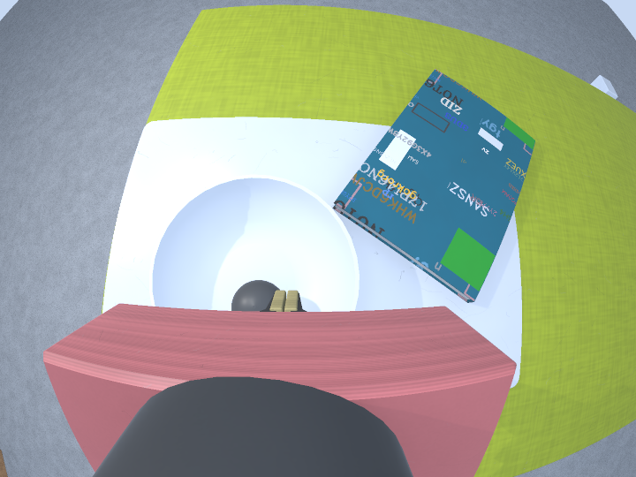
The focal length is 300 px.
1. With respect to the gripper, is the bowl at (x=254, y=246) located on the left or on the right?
left
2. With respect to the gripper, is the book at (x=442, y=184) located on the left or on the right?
right
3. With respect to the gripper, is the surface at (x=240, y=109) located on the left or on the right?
left
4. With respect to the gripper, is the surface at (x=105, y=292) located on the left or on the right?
left
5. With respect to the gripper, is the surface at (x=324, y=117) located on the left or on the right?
right
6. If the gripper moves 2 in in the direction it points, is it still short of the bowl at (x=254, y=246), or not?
Yes
